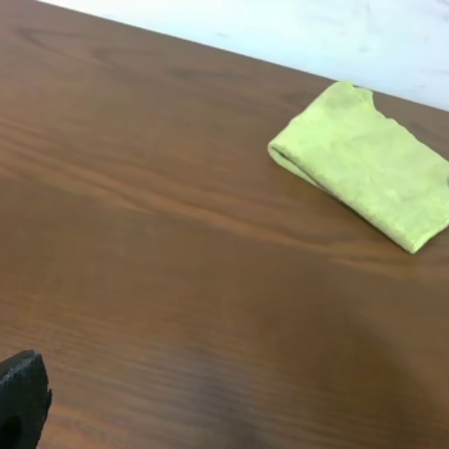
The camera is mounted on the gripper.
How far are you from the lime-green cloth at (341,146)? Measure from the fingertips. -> 35.8 cm.
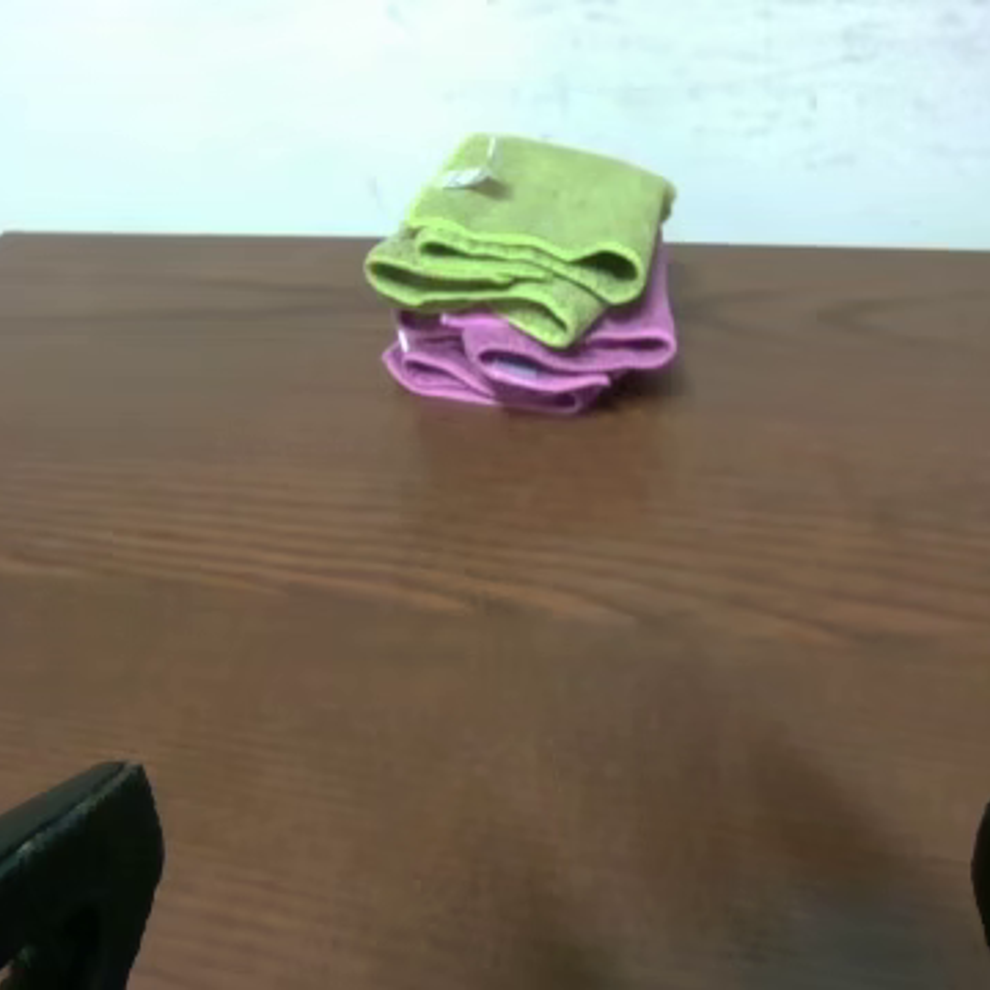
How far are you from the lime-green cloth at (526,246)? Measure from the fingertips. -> 32.7 cm.
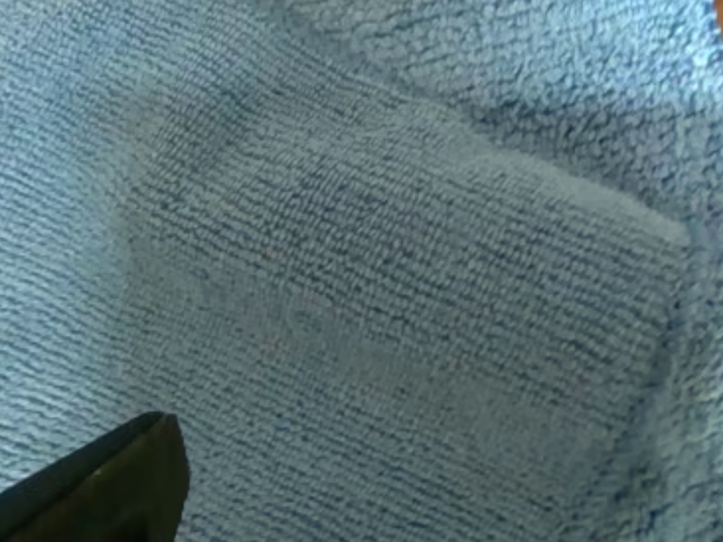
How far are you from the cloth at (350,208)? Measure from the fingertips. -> 4.4 cm.
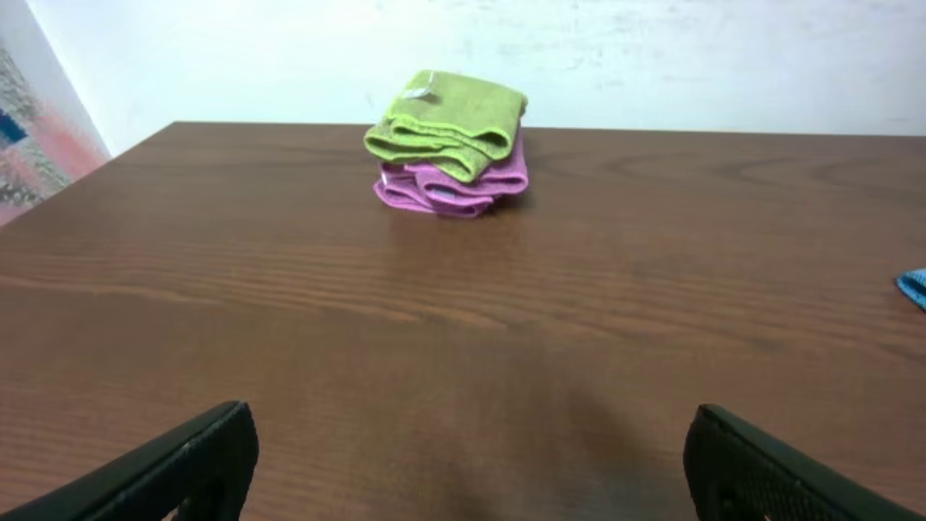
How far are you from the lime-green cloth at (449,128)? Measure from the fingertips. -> 32.8 cm.
